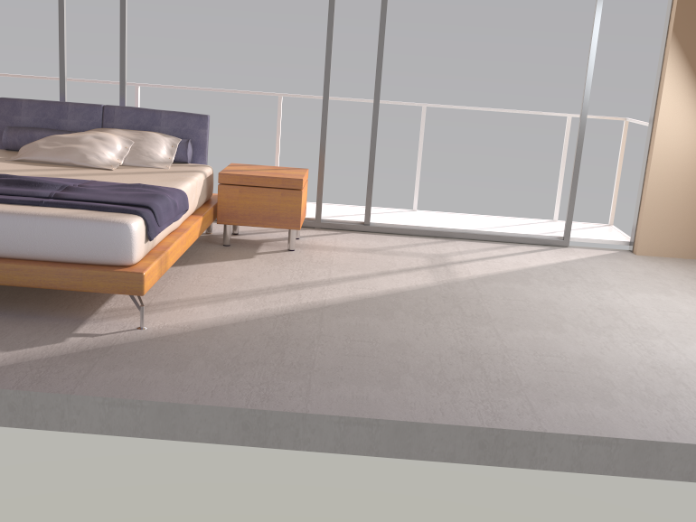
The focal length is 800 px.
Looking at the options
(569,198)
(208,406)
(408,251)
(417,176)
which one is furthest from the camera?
(417,176)

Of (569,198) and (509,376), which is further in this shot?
(569,198)

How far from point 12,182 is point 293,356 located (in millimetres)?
2006

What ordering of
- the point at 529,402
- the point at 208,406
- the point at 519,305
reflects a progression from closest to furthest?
1. the point at 208,406
2. the point at 529,402
3. the point at 519,305

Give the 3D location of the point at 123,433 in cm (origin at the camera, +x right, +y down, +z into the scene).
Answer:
(-96, 74, 342)

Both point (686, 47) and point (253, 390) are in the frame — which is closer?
point (253, 390)

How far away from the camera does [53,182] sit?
4627 millimetres

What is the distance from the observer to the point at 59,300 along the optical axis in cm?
456

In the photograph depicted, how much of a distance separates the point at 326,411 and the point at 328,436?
0.11 meters

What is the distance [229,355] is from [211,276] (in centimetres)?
139

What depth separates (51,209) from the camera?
13.9 feet

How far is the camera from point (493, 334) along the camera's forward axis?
4.53m

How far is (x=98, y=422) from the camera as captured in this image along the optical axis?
340 centimetres

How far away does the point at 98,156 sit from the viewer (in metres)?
5.70

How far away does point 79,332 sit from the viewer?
4.08 m

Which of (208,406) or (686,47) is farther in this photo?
(686,47)

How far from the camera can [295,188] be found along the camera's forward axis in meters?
5.90

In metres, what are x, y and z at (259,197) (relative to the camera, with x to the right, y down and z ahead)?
(-0.65, -0.47, 5.92)

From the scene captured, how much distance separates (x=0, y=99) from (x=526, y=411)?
192 inches

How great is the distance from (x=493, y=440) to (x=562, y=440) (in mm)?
288

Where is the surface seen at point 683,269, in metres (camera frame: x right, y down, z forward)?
(2.67, 0.07, 6.40)

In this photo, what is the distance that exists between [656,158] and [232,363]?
4.34 meters

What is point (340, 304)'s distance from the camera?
4860mm
